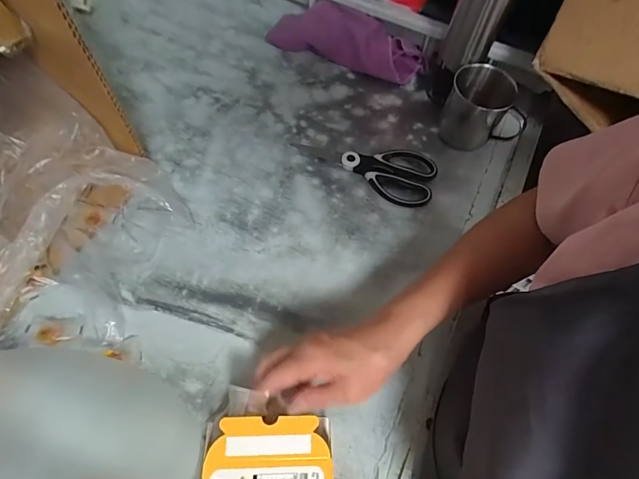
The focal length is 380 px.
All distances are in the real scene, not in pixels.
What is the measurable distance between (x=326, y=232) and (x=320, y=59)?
1.084 feet

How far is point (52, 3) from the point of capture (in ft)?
1.016

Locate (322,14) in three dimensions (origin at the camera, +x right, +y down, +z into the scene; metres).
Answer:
(0.005, -0.357, 0.614)

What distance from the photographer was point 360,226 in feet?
1.557

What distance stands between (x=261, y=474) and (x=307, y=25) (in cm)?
62.1

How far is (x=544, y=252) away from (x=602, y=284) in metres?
0.137

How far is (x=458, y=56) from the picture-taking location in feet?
1.690

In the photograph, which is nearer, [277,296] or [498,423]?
[498,423]

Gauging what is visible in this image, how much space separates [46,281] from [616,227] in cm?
50.1

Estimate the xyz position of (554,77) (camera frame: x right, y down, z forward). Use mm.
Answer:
(289, -199, 466)

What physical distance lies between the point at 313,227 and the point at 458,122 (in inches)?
10.48

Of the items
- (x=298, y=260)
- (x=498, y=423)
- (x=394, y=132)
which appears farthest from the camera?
(x=394, y=132)

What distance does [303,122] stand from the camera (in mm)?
557

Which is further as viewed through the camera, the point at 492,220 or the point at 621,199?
the point at 492,220

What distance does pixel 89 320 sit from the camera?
1.325ft

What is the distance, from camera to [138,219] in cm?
46.3

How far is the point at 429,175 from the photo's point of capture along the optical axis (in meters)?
0.507

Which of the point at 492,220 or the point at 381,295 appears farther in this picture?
the point at 381,295

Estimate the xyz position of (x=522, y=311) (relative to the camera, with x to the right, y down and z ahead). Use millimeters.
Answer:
(138, 49, 257)

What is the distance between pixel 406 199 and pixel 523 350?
0.273 meters

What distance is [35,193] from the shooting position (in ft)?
1.311

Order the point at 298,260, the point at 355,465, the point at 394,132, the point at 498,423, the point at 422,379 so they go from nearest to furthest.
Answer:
the point at 498,423, the point at 355,465, the point at 422,379, the point at 298,260, the point at 394,132

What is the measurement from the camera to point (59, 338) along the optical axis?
38.3 centimetres
